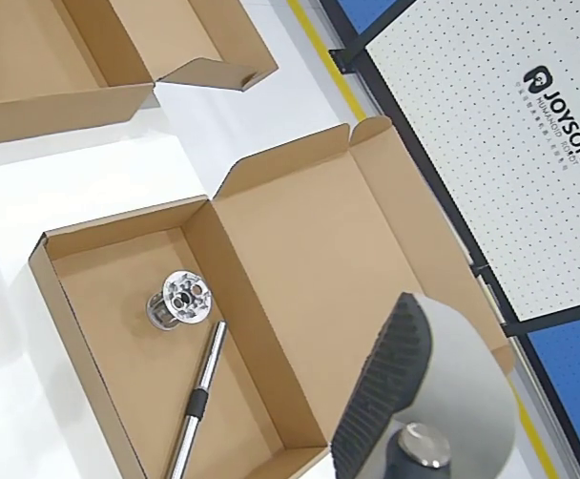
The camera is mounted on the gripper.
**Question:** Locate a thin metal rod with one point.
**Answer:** (195, 415)

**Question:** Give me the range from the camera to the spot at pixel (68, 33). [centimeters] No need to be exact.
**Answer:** 55cm

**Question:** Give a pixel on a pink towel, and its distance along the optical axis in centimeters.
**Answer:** I can't see the pink towel here.

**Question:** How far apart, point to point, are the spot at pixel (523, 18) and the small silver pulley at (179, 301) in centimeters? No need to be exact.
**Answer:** 176cm

